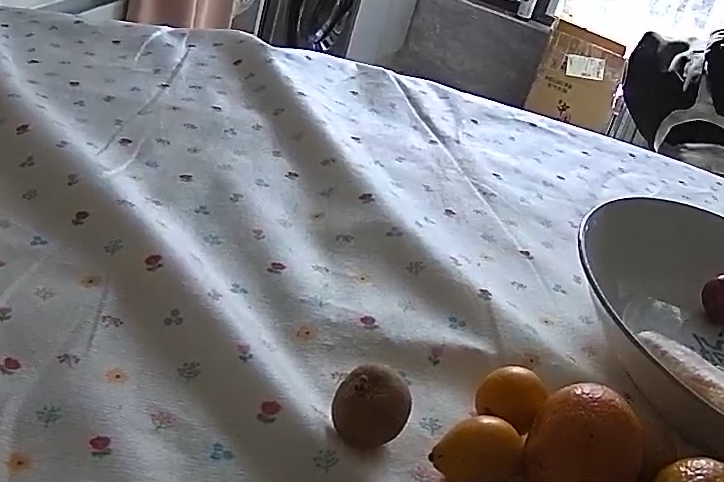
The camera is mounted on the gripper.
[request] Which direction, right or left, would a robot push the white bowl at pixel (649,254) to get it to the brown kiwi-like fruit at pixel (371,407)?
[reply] left
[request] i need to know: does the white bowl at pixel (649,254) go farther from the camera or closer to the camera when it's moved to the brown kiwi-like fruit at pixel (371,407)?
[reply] closer
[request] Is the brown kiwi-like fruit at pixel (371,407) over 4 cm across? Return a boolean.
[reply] false
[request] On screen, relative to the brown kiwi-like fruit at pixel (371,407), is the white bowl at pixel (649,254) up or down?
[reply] up
